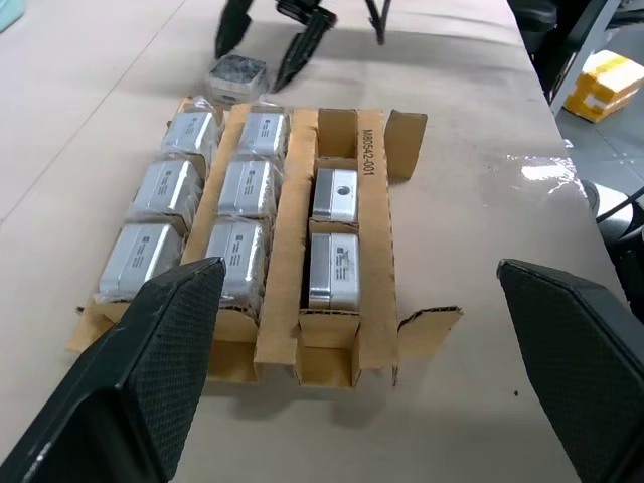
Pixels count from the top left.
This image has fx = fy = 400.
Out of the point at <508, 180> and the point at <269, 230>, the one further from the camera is the point at <508, 180>.
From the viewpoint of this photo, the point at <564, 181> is 28.1 centimeters away.
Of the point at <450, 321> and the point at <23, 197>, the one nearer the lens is the point at <450, 321>.
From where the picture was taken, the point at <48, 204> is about 26.0 centimeters away.
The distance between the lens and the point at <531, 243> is 24.6 centimeters.
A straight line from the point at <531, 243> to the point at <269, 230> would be 16.5 centimeters long.
